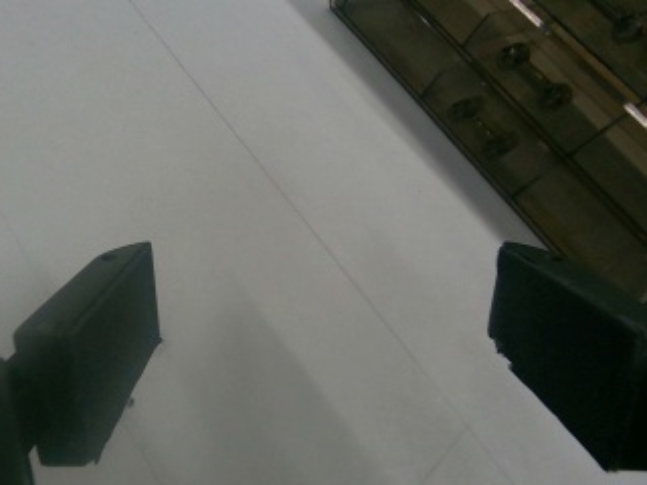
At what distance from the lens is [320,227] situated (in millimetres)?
176

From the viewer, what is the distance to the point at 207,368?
0.433 ft

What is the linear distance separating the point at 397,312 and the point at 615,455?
0.332 feet

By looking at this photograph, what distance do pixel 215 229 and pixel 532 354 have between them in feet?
0.353

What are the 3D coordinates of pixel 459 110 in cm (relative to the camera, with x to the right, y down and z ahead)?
(6.8, -6.7, 22.8)

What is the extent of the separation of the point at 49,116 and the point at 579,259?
9.34 inches

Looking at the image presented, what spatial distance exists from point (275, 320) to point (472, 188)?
13.1cm

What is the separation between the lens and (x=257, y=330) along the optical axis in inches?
5.69

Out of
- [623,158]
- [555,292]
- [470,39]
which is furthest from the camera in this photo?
[470,39]

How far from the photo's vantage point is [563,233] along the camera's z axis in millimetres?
220

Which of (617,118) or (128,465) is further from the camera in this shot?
(617,118)

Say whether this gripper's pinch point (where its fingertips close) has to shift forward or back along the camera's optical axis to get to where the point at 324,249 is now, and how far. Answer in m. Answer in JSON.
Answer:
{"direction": "forward", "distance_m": 0.059}

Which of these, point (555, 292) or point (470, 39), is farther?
point (470, 39)

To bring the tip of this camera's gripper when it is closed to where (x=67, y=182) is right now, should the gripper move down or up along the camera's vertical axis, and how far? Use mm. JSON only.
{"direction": "up", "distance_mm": 27}

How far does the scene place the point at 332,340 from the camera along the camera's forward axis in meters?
0.154

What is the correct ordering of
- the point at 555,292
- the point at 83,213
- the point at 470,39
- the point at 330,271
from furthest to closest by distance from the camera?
the point at 470,39 > the point at 330,271 > the point at 83,213 > the point at 555,292

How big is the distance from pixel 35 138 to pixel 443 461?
17.8 centimetres

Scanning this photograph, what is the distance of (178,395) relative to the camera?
0.125m

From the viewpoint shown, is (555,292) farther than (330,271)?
No

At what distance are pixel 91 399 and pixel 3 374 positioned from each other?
0.54 inches

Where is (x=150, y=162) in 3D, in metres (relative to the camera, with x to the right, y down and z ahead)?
(-0.065, -0.030, 0.159)

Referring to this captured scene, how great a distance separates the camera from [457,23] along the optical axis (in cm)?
21.4

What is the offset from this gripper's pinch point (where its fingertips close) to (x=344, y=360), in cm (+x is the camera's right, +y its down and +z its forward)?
(0.8, 3.4, 4.0)

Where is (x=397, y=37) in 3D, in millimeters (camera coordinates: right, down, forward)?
(39, -110, 238)

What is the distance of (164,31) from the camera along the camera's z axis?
0.195 meters

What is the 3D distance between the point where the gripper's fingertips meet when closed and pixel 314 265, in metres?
0.054

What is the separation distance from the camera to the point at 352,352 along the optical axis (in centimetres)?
15.5
